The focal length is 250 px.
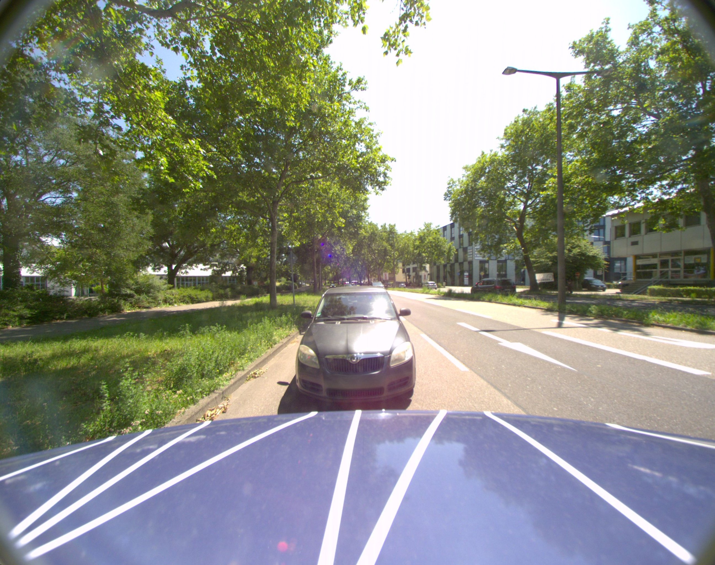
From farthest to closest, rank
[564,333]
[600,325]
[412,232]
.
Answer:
[412,232]
[600,325]
[564,333]

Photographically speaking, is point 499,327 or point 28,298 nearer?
point 499,327

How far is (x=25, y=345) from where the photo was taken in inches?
244

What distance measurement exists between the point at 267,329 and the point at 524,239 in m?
33.0

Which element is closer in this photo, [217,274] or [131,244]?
[131,244]

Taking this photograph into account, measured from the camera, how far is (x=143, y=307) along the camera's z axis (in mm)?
14251

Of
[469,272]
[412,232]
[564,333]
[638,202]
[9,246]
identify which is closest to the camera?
[564,333]

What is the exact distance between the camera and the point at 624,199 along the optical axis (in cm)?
1755

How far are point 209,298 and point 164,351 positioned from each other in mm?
16120

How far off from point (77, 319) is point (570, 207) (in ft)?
89.6

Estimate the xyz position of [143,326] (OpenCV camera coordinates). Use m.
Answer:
(-7.86, 1.51, 9.17)

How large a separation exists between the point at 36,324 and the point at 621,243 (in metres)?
44.9

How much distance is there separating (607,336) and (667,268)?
1117 inches

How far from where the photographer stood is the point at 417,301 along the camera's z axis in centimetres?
2049

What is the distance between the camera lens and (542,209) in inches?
956

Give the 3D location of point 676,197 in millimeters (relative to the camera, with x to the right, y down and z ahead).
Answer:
(19057, -5278, 15061)

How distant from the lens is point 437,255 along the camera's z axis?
196 feet

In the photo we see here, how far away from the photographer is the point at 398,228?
5689 centimetres

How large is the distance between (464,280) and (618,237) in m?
31.0

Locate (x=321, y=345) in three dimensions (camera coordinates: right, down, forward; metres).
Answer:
(-0.48, 0.78, 3.27)

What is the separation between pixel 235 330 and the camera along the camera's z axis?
7821mm

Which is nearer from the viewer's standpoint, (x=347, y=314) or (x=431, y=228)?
(x=347, y=314)

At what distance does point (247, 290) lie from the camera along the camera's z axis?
2743 centimetres
